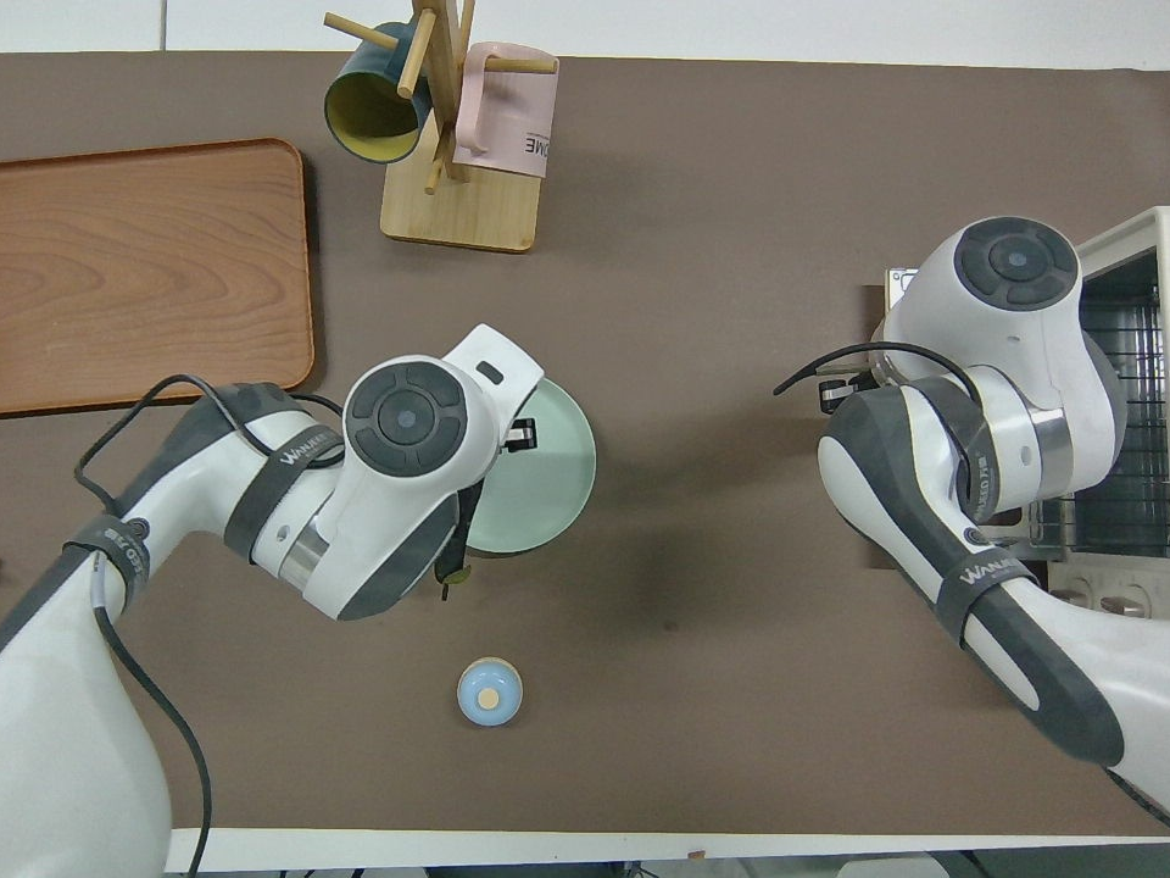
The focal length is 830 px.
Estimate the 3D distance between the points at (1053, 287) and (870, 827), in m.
0.571
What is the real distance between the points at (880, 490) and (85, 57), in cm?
89.1
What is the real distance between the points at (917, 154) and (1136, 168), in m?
0.233
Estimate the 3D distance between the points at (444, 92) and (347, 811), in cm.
67.1
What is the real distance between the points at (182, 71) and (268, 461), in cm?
59.6
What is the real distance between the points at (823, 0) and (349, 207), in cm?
55.2
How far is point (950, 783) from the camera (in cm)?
82.0
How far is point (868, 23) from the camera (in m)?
0.890
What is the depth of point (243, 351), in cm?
84.9
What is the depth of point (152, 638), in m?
0.827
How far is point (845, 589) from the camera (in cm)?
84.1
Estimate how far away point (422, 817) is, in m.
0.816
